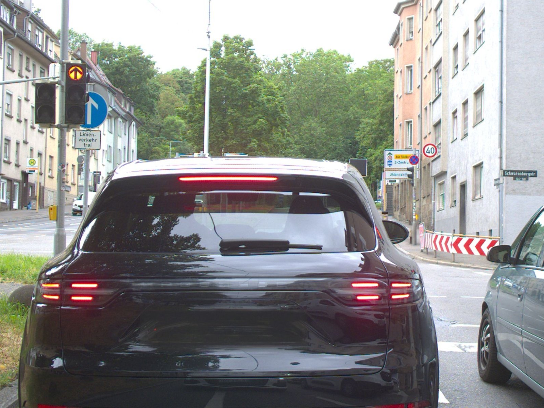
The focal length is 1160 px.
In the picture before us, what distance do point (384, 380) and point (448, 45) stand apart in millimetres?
48362

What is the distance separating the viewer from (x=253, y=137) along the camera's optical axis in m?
63.2

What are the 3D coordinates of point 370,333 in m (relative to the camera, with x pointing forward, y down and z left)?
(4.88, 0.54, -0.41)

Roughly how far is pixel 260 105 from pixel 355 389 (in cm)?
6047

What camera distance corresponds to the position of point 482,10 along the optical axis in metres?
43.7

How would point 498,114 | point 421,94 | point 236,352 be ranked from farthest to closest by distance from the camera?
point 421,94 → point 498,114 → point 236,352

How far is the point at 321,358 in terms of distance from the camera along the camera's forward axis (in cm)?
501

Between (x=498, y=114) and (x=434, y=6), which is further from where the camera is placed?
(x=434, y=6)

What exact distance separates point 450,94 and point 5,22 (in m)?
30.0

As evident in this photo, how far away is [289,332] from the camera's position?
16.0 ft

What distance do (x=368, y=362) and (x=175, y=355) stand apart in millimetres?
803

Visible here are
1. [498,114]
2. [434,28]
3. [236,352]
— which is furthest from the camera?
[434,28]

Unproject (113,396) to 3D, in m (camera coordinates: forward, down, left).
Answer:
(4.99, 0.82, 0.68)

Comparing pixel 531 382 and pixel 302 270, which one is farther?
pixel 531 382

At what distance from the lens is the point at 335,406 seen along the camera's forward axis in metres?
4.89

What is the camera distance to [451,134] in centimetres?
5000

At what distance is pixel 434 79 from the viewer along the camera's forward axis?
59.7 metres

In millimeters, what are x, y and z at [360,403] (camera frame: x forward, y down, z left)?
(4872, 827, -372)

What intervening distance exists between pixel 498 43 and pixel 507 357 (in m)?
31.9

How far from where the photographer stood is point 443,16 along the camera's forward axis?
177ft

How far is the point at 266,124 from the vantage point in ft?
200

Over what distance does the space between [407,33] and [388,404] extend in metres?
68.6

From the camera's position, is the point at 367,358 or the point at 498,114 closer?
the point at 367,358
